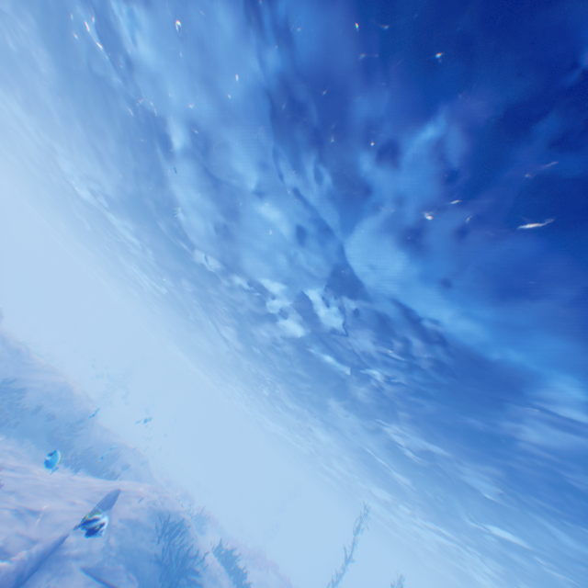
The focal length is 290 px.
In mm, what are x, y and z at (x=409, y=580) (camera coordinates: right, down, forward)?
(24487, 60779, 62438)

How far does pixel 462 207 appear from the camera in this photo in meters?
6.51

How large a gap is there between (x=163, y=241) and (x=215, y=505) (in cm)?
4439

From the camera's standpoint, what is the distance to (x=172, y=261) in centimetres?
2194

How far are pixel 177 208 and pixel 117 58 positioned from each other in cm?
575

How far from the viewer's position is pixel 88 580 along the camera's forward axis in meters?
8.46

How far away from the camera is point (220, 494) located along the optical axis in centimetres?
6038

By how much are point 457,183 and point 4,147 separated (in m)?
47.2

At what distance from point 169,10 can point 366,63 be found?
6044 mm

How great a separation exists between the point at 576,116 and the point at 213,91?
8.66 metres

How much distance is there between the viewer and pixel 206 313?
25516 mm

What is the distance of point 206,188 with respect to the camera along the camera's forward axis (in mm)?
12547

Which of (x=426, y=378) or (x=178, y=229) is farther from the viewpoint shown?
(x=178, y=229)

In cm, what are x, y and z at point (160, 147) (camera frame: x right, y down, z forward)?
(-577, -632, 1269)

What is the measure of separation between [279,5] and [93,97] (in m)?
11.9

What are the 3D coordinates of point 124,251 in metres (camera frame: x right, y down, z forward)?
(-16.96, -4.28, 29.42)

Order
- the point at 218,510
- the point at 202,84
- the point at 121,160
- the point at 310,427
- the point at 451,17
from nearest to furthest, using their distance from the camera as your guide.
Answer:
the point at 451,17 → the point at 202,84 → the point at 121,160 → the point at 310,427 → the point at 218,510

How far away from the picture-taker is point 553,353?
743 cm

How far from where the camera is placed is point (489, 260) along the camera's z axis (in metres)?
6.91

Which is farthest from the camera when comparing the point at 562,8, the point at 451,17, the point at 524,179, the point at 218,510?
the point at 218,510

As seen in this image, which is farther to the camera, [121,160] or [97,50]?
[121,160]

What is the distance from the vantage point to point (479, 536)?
1920 centimetres

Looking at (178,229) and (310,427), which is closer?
(178,229)
